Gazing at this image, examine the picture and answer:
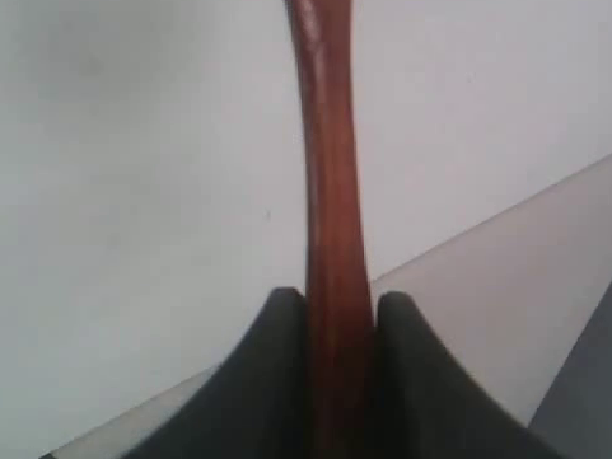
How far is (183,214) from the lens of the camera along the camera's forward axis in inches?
12.31

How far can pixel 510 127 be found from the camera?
1.401 feet

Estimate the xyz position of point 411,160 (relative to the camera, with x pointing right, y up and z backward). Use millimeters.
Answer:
(67, 43, -391)

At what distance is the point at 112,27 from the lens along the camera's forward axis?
236 millimetres

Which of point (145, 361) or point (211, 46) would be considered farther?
point (145, 361)

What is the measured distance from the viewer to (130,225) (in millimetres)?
300

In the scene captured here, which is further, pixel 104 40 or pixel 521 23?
pixel 521 23

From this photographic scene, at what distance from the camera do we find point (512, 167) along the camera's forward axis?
0.468 m

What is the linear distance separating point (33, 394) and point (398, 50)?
0.855 ft

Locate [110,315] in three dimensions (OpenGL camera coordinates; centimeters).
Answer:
(-10.1, -4.4, -33.5)

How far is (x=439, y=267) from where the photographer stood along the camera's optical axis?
21.13 inches

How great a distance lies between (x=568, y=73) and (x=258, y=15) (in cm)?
25.8

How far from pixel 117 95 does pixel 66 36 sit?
0.103 ft

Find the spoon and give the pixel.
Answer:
(327,125)

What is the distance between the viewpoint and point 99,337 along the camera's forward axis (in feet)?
1.121

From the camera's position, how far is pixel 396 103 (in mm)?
345

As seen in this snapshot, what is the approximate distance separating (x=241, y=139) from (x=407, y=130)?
0.375ft
